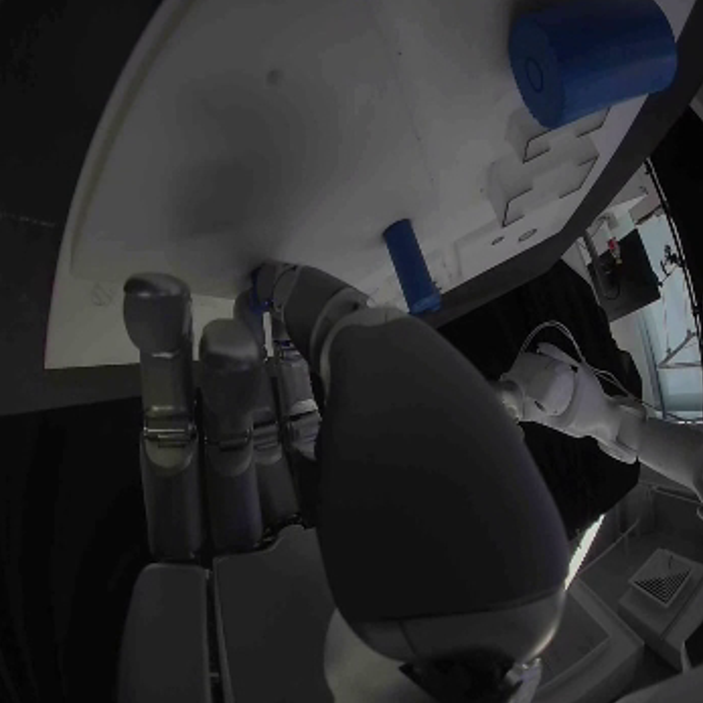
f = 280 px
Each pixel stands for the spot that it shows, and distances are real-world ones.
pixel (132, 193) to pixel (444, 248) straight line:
207 mm
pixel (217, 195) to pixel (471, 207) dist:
157 mm
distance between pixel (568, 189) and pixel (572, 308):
1553 mm
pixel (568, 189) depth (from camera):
134 mm
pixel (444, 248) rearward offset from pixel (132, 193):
158 mm
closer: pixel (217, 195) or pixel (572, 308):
Pixel (217, 195)
